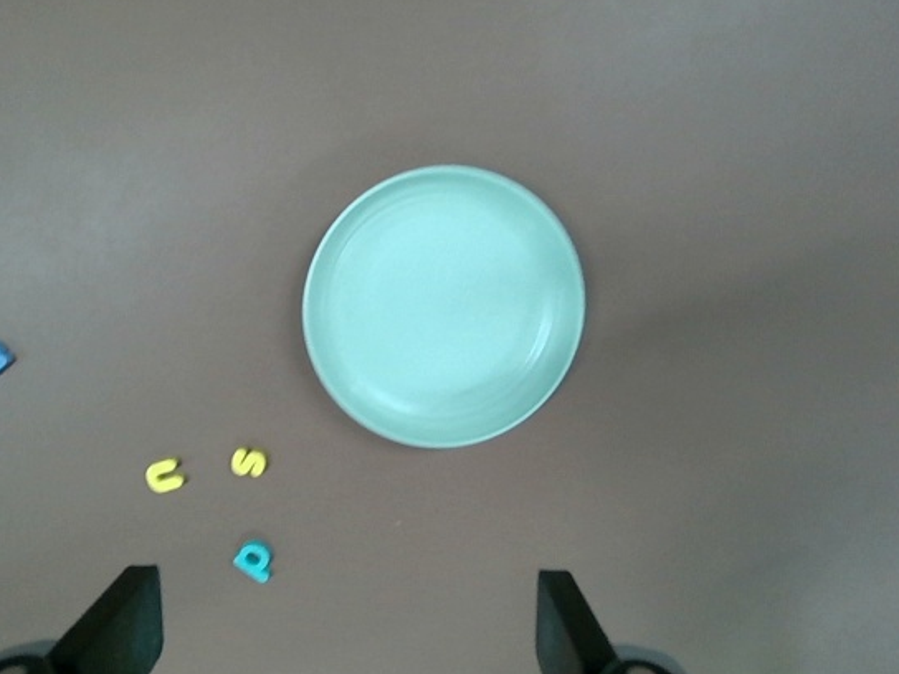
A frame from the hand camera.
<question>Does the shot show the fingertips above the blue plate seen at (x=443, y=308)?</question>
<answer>no</answer>
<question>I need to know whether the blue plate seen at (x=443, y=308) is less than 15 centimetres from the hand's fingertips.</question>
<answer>no</answer>
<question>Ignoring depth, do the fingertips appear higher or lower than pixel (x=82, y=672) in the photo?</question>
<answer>higher</answer>
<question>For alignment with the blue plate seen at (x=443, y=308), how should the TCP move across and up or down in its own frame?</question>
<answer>4.8 centimetres to the right; 5.5 centimetres up</answer>
